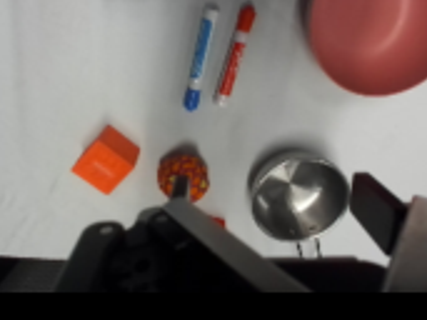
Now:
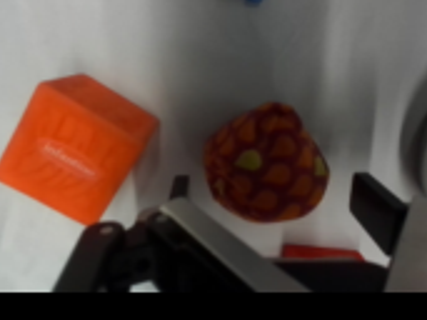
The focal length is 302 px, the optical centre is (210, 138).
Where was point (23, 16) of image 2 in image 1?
[85, 97]
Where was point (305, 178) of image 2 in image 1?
[196, 187]
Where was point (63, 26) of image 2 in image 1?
[103, 104]
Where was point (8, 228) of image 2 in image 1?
[58, 187]
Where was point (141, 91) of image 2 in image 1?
[134, 136]
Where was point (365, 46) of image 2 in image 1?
[236, 132]
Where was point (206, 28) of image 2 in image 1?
[167, 115]
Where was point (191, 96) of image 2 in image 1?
[156, 141]
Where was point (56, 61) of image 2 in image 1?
[96, 117]
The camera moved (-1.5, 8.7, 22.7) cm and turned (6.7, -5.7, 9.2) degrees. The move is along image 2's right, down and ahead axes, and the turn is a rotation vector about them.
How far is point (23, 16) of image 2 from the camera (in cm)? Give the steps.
Match in image 1: (85, 97)
Lens distortion: small
Without the rotation = (85, 97) rotated by (-6.7, 5.7, -9.2) degrees = (117, 151)
Shift in y = 151 − 16 = 135 px
Pixels from centre = 151 − 138 = 13 px
Depth = (focal length × move down − pixels from centre × move ahead) / shift = (302 × 8.7 − 13 × 22.7) / 135 = (2627.4 − 295.1) / 135 = 2332.3 / 135 = 17.3 cm
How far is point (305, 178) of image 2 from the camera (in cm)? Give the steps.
Match in image 1: (196, 187)
Lens distortion: small
Without the rotation = (196, 187) rotated by (-6.7, 5.7, -9.2) degrees = (237, 223)
Shift in x = 237 − 305 = -68 px
Pixels from centre = 237 − 210 = 27 px
Depth = (focal length × move right − pixels from centre × move ahead) / shift = (302 × (-1.5) − 27 × 22.7) / (-68) = (-453 − 612.9) / (-68) = -1065.9 / (-68) = 15.7 cm
